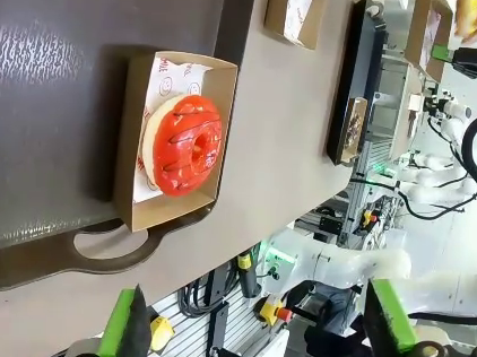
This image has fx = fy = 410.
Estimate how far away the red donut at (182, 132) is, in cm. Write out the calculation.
True size ≈ 8.9 cm
Opposite edges: (181, 96), (181, 194)
Size in the image = 194 − 96 = 98 px
Distance from the camera = focal length × true size / size in the image = 410 × 8.9 / 98 = 37.2 cm
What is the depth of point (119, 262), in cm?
32.0
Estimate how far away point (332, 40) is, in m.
0.760
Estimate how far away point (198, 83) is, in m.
0.388
